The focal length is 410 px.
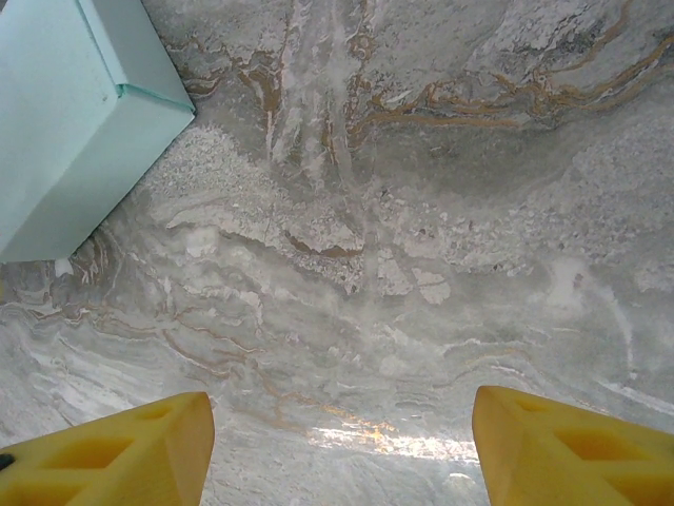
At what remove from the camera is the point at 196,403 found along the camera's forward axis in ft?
0.280

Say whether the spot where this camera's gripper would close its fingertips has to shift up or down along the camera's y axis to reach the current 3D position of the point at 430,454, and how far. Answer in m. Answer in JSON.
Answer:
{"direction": "down", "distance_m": 0.047}

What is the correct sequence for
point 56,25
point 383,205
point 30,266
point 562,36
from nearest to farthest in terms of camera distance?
point 562,36, point 383,205, point 56,25, point 30,266

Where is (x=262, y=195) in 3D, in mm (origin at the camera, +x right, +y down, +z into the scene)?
(-36, -28, 198)

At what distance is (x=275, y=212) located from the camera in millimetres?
195

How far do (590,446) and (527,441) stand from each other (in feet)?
0.043

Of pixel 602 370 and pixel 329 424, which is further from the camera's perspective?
pixel 329 424

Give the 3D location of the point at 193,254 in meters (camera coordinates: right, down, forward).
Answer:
(-0.079, 0.001, 0.222)

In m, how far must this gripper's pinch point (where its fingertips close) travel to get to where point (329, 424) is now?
0.105

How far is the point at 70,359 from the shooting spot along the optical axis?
285 mm

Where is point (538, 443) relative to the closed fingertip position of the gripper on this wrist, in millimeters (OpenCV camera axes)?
(31, -5, -27)

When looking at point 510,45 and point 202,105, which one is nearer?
point 510,45

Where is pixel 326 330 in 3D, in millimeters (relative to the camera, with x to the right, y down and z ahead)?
(-5, 35, 186)

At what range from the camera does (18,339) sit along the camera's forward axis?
1.040 feet

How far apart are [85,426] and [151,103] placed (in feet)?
0.524

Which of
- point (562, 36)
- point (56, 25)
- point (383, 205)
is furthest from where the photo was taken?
point (56, 25)

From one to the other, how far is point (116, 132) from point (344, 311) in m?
0.138

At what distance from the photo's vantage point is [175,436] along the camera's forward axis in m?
0.076

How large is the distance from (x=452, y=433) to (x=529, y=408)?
0.302ft

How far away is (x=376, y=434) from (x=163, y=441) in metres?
0.125

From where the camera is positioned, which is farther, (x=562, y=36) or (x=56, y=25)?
(x=56, y=25)

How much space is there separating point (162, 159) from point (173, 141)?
1.2 centimetres

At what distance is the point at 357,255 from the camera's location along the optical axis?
0.176 meters

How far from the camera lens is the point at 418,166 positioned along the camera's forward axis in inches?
6.36

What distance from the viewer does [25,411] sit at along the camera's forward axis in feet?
1.044

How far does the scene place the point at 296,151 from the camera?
18.7 cm

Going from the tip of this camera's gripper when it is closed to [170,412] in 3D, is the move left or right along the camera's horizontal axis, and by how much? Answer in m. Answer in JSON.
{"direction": "left", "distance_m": 0.034}
